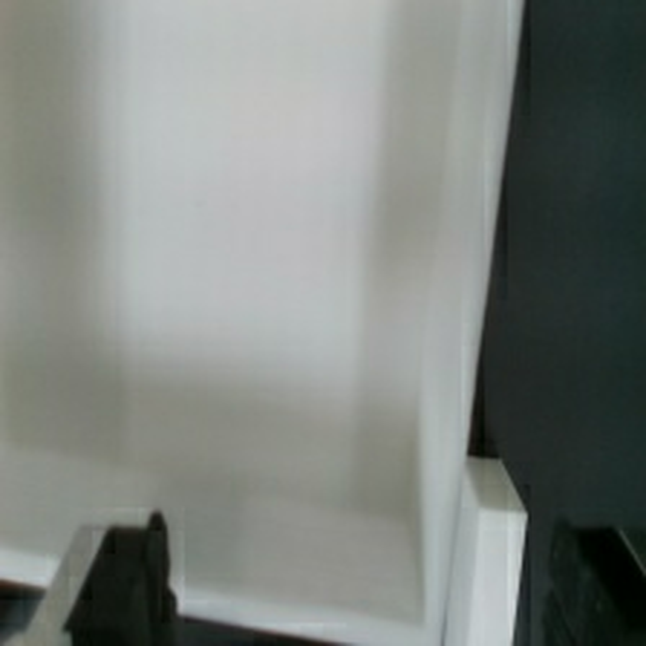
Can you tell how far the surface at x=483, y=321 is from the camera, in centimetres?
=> Somewhere near 21.4cm.
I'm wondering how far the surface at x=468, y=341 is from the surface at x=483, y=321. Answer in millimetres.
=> About 8mm.
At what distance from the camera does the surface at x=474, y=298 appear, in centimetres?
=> The depth is 21.2cm.
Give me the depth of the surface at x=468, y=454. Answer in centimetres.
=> Depth: 22.4cm.
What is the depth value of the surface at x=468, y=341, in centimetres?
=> That's 21.5cm.
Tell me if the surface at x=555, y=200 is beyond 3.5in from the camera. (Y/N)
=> Y
